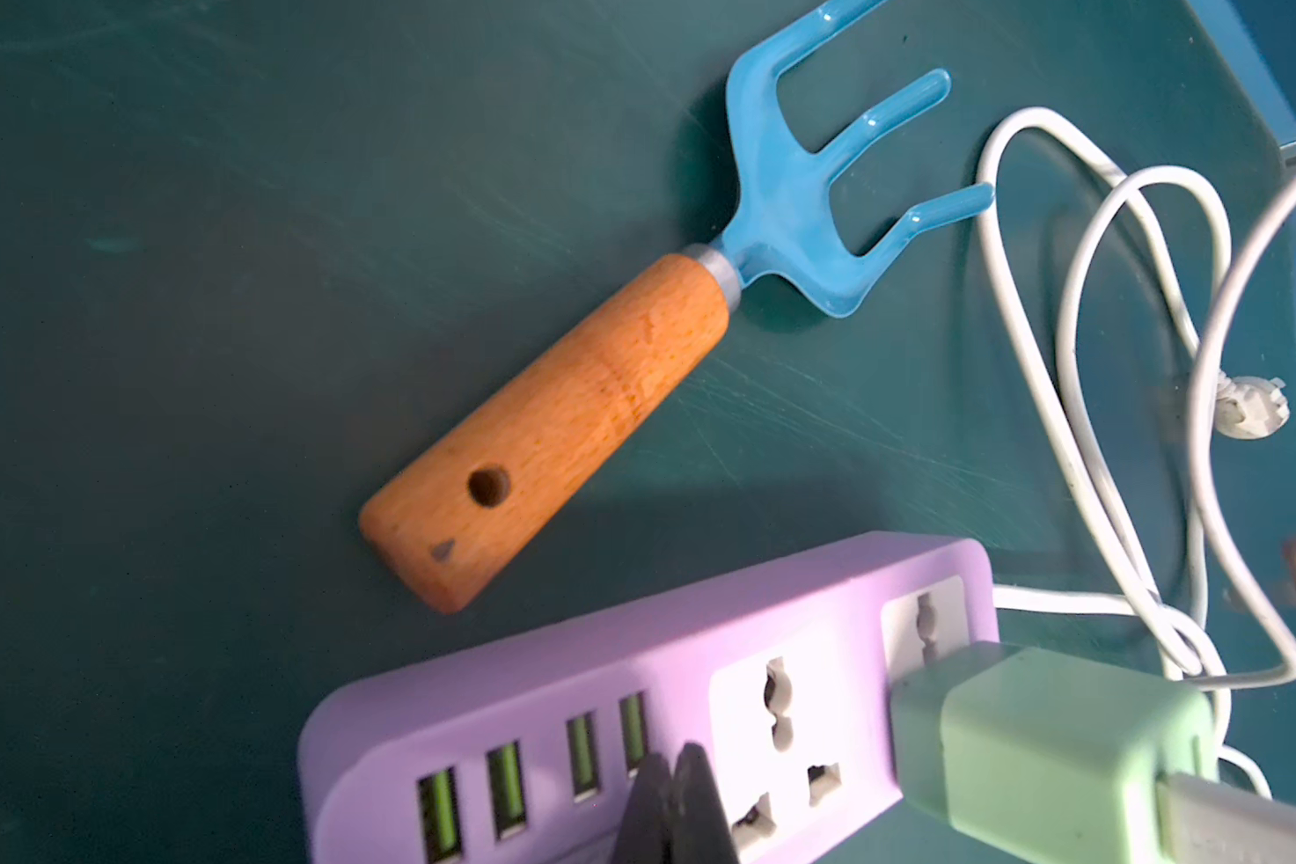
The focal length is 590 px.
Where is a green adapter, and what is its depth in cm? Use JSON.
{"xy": [1036, 740], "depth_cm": 10.4}
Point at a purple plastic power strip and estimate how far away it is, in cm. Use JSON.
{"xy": [414, 721], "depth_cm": 8.3}
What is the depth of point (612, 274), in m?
0.13
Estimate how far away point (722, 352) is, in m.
0.15
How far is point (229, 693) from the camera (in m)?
0.09
